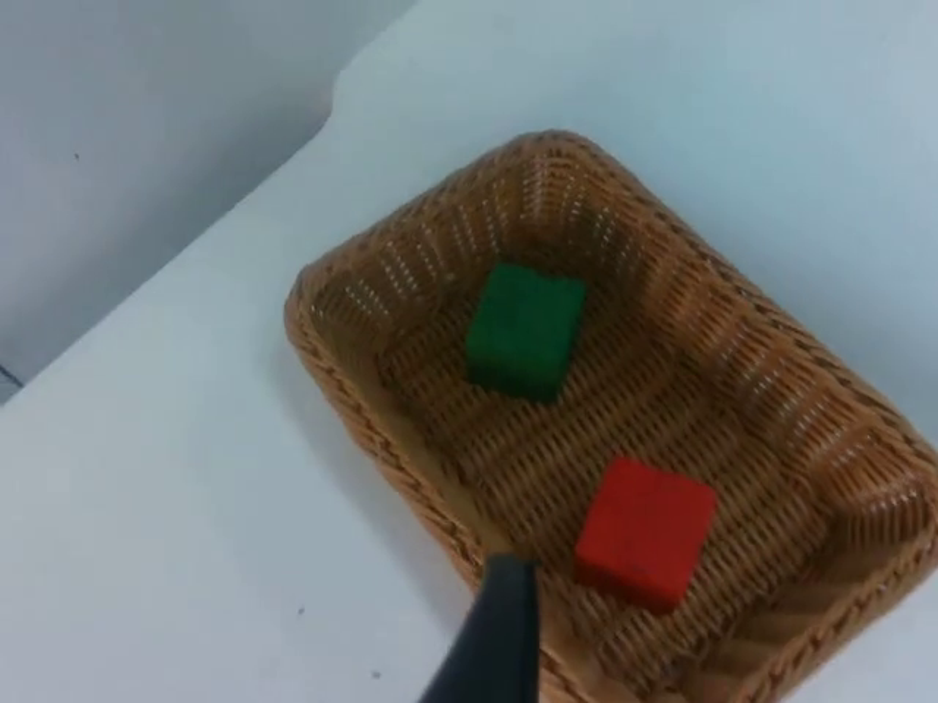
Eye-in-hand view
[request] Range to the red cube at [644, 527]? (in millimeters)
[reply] 390 mm
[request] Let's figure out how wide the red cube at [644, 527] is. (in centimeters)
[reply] 4.9 cm
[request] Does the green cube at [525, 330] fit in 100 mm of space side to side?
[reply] Yes
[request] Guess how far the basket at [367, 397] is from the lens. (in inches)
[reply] 17.0 in
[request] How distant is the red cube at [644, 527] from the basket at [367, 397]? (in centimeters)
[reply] 14.3 cm
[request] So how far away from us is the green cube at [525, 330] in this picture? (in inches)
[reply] 17.2 in
